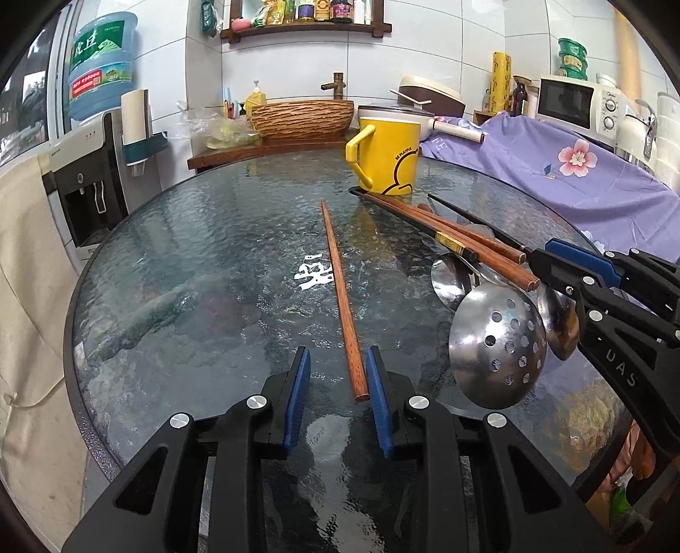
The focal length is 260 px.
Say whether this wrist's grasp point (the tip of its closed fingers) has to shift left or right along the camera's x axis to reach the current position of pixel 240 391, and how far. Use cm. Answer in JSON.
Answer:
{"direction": "left", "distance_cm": 5.0}

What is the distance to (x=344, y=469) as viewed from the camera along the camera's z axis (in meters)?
0.09

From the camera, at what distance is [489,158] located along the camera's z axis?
673mm

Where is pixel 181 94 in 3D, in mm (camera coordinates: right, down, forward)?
(-541, -655, 581)

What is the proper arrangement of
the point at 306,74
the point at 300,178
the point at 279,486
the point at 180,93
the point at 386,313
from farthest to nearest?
the point at 306,74 > the point at 180,93 > the point at 300,178 > the point at 386,313 > the point at 279,486

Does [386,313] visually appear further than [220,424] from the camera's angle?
Yes

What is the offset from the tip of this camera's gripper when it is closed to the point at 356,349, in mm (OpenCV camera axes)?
(9, -1, 5)

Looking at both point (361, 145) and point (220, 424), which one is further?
point (361, 145)

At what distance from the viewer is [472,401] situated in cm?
10.7

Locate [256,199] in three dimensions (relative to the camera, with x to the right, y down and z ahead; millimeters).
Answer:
(-113, -117, 325)

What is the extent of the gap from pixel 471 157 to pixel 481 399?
0.86 m

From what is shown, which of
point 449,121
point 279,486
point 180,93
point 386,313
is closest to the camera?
point 279,486

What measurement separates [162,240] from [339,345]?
238 mm

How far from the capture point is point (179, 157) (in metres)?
0.73

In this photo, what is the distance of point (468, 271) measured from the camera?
15.0 cm

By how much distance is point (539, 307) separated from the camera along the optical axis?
124mm

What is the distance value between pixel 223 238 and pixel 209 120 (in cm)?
71.1

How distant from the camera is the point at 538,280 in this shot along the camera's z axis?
0.382 ft

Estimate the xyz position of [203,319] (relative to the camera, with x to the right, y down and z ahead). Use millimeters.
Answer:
(-90, 22, 155)

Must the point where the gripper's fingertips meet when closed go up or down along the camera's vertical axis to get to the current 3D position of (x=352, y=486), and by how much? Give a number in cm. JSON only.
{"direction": "down", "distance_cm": 4.7}

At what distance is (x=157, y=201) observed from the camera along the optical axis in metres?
0.36

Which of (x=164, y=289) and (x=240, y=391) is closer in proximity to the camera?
(x=240, y=391)

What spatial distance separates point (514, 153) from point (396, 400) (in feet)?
3.35

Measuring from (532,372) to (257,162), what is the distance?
0.59 m

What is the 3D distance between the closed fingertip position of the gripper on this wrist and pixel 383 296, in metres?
0.06

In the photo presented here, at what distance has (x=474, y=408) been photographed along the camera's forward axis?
0.11 metres

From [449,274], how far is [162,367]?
0.19m
